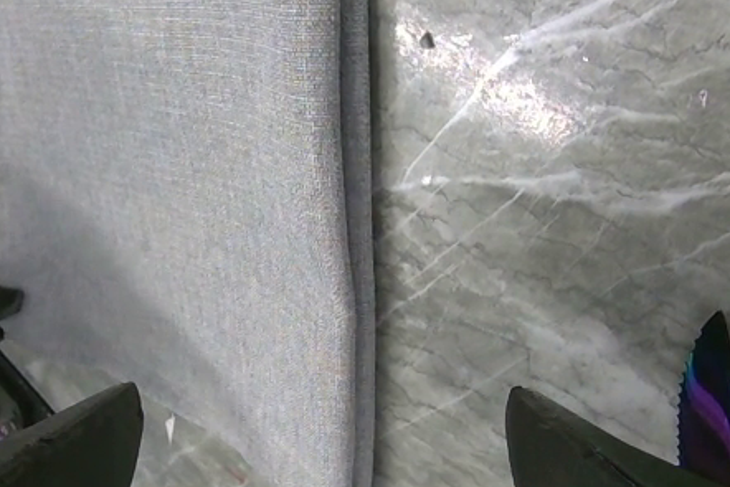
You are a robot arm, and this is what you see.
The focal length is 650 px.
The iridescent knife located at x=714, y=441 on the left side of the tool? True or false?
False.

